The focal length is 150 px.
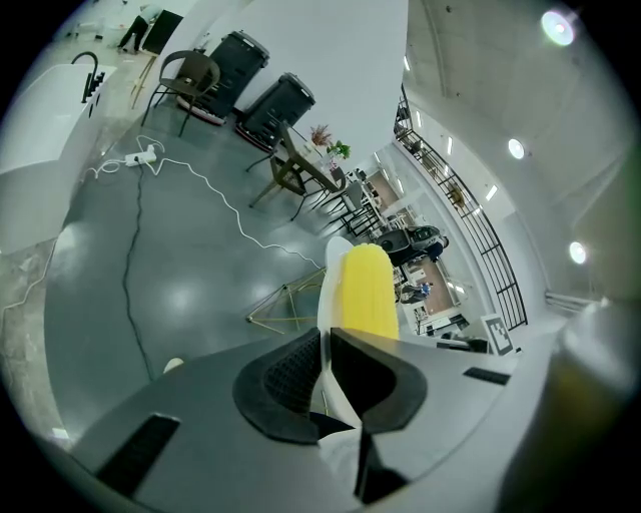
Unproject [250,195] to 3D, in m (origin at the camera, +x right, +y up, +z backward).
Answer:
(-0.694, 0.589, -1.333)

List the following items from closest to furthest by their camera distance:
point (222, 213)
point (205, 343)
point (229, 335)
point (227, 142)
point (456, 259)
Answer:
point (205, 343)
point (229, 335)
point (222, 213)
point (227, 142)
point (456, 259)

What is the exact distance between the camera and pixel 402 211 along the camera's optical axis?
4.937 meters

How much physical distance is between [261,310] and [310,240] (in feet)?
3.672

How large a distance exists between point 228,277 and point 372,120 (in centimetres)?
388.1

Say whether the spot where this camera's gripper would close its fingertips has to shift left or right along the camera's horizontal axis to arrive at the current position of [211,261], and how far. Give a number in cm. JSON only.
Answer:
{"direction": "left", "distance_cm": 68.4}

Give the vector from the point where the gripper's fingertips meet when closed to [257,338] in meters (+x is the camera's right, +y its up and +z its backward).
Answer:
(-0.405, -0.451, -0.714)

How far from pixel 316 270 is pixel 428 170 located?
5749mm

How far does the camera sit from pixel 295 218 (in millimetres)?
1814

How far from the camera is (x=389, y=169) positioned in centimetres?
507.4

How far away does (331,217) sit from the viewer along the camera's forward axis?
9.317ft

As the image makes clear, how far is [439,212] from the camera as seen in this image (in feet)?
13.337

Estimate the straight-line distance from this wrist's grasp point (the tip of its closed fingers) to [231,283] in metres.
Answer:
0.950

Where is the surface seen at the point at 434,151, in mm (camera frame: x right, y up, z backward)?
(4114, 3859, -4152)

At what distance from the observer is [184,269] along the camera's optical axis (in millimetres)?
655

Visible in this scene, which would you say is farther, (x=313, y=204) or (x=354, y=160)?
(x=354, y=160)

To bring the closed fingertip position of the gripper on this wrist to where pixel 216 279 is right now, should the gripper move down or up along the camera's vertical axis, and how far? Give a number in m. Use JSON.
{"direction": "down", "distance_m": 0.082}

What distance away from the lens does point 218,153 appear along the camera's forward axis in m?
1.181

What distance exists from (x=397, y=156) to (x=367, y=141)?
98.14 inches

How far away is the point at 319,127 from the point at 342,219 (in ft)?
7.246

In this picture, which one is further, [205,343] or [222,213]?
[222,213]

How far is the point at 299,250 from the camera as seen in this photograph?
159.0 cm

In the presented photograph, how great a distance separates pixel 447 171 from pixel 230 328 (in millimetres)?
6814

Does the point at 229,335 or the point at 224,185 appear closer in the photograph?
the point at 229,335

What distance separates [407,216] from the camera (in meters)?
4.796

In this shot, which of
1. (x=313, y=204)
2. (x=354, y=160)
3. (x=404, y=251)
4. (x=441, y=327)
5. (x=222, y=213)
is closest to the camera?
(x=222, y=213)

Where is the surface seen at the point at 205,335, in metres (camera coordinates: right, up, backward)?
(-0.593, -0.402, -0.606)
